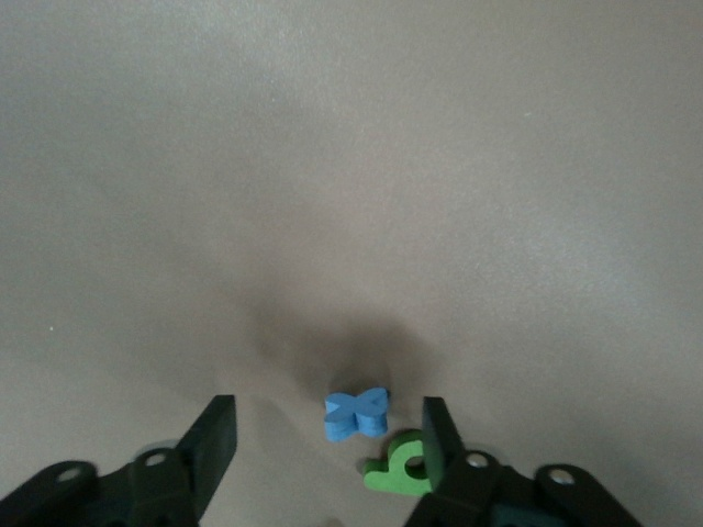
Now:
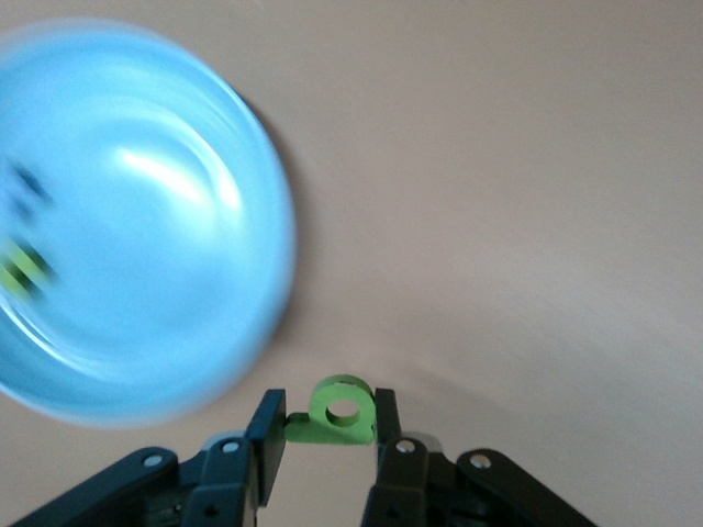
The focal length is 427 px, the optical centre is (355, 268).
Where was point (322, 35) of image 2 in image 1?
out of view
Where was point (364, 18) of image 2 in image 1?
out of view
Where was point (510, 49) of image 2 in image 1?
out of view
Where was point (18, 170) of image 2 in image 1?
out of view
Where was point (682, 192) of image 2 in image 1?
out of view
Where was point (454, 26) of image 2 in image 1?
out of view
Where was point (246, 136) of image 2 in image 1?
out of view
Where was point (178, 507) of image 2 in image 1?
on the gripper
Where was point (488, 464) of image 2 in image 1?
on the gripper
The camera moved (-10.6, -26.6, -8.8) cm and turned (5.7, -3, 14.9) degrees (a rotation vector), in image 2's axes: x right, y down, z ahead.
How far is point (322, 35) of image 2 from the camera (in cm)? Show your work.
In image 1: out of view, so can't triangulate
Depth by eye ≈ 22.7 cm
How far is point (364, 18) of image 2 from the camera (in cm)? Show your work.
In image 1: out of view, so can't triangulate
Depth by eye ≈ 22.6 cm
